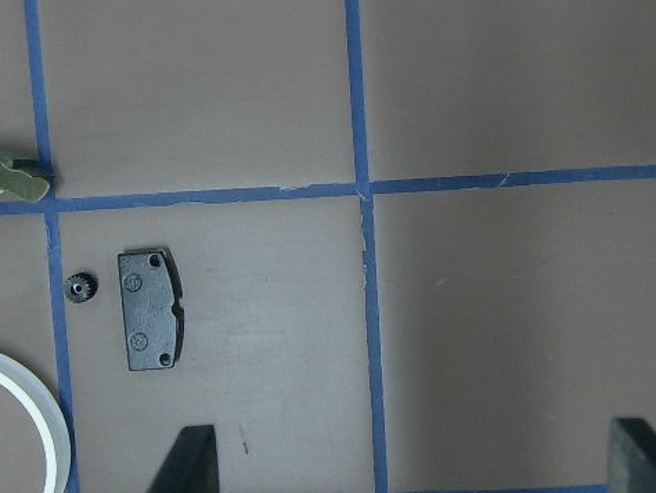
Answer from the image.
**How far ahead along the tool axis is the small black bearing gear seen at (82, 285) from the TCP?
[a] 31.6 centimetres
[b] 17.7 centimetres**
a

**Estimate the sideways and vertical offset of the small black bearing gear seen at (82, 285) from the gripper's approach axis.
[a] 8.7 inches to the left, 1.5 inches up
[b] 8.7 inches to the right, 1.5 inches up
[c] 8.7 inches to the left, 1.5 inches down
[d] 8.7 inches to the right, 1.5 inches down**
c

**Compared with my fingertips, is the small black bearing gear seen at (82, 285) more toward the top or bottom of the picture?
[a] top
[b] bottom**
a

